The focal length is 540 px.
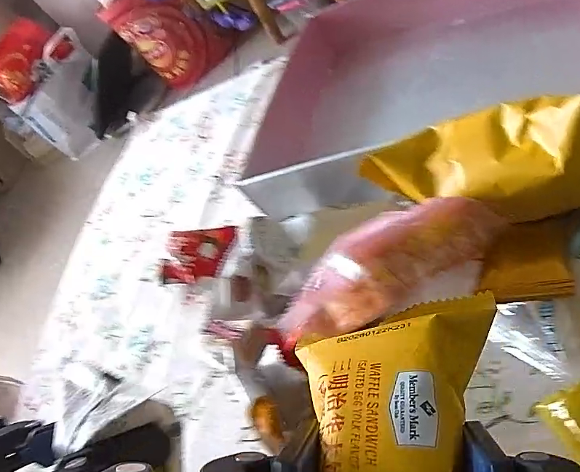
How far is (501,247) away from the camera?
0.676ft

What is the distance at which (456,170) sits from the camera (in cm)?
20.5

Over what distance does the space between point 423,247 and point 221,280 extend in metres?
0.117

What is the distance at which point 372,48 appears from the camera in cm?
41.1

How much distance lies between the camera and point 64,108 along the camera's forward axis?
161.0 centimetres

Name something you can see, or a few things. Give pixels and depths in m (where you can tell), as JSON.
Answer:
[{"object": "open pink box", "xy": [469, 53], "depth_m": 0.341}, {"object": "pink packet", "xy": [396, 264]}, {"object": "large yellow bag", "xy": [511, 156], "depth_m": 0.193}, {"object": "yellow waffle sandwich packet", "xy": [396, 395], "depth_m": 0.114}]

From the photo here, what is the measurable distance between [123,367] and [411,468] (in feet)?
0.954

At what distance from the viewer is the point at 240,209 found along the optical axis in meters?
0.376

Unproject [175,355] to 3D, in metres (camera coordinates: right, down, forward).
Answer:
(-0.072, 0.071, 0.327)

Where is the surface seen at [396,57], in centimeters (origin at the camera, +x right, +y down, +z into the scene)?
(7.4, -13.5, 38.5)

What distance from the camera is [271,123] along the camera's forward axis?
359 mm

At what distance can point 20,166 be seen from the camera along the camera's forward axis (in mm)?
2185

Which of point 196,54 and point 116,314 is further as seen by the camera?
point 196,54

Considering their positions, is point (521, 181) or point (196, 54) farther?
point (196, 54)

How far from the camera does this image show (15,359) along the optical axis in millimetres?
1272

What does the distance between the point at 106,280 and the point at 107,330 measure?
0.185 feet

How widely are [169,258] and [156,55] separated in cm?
121.3

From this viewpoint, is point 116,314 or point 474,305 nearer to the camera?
point 474,305
